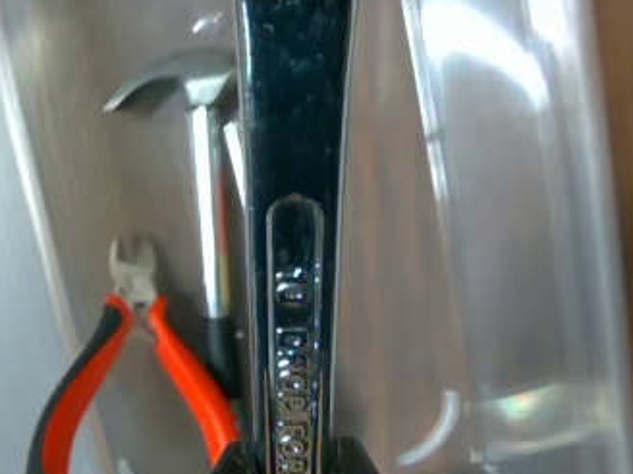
(1) Is the spot at 263,76 in front of the spot at 24,386, as seen from the camera? Answer in JSON.
Solution: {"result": true}
(2) Tell me: the spot at 292,112 or the spot at 139,230, which is nearer the camera? Answer in JSON.
Solution: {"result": "spot at 292,112"}
(3) Range to the spot at 292,236 (inches)? A rough figure will do. Answer in JSON.
Solution: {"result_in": 3}
(4) Judging by depth only, is the spot at 82,382 nearer to the viewer than the spot at 147,166? Answer in JSON.
Solution: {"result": true}
(5) If I drew a straight line from the spot at 139,230 to the spot at 292,112, how long would it be (inches)? A rough figure will do. Answer in JSON.
Solution: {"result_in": 8}
(6) How far are the spot at 147,166 and the spot at 82,382 from each other (inches)? A rough figure will do. Answer in JSON.
Solution: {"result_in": 3}
